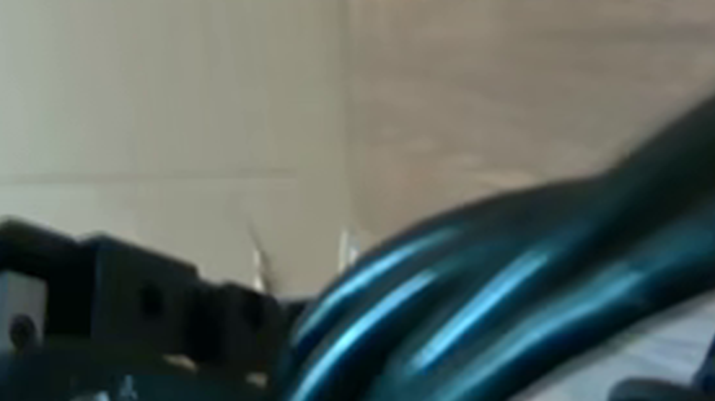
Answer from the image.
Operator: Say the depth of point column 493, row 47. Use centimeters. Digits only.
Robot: 55.5
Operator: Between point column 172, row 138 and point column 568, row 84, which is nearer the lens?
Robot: point column 568, row 84
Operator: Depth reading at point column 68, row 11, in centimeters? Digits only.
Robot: 85.8
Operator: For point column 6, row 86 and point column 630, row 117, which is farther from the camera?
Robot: point column 6, row 86
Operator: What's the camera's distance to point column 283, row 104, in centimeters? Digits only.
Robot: 93.2
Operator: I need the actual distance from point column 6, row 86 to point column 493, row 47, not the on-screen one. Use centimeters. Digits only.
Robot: 54.6
